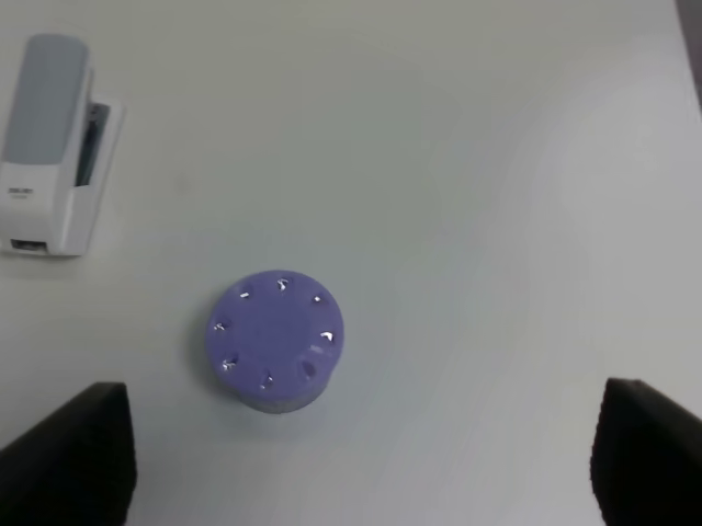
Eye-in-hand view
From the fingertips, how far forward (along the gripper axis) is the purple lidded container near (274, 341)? about 8.6 inches
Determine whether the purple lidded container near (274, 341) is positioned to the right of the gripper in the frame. no
